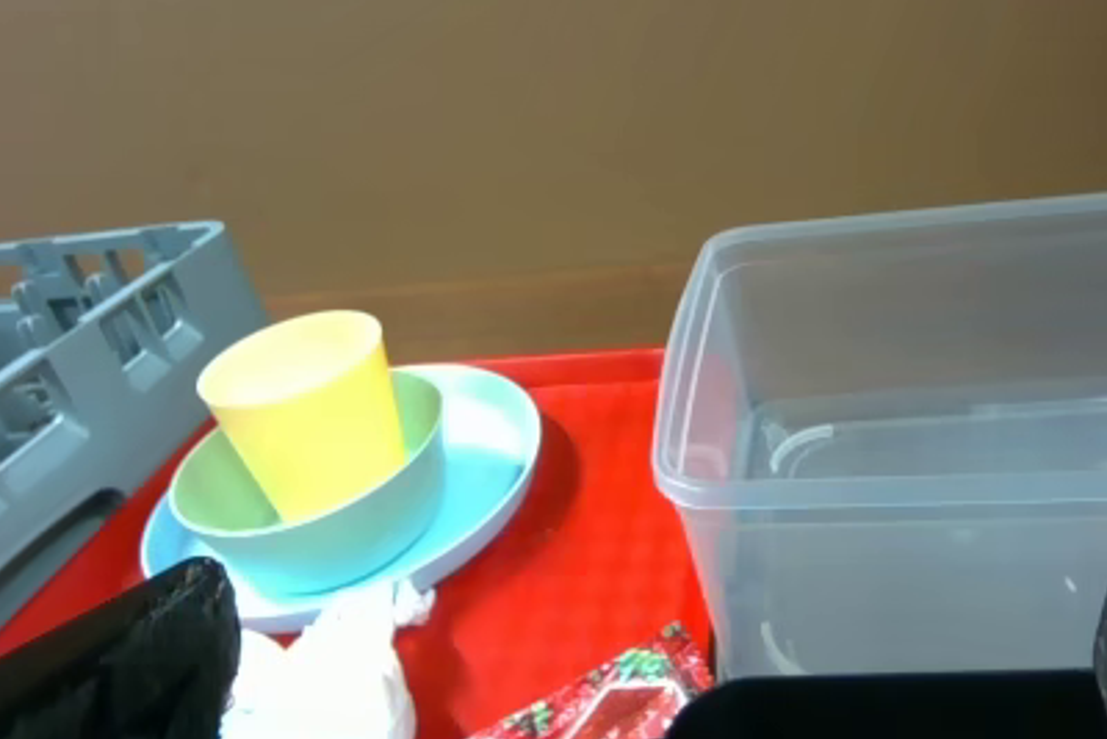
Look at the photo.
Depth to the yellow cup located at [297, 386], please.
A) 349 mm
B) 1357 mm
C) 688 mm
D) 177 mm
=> A
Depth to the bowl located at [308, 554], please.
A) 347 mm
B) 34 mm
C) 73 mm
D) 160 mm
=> A
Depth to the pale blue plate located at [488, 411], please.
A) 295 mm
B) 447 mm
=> B
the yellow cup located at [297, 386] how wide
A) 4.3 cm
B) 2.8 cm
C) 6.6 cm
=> C
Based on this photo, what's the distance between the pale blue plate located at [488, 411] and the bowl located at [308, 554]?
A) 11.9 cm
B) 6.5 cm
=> A
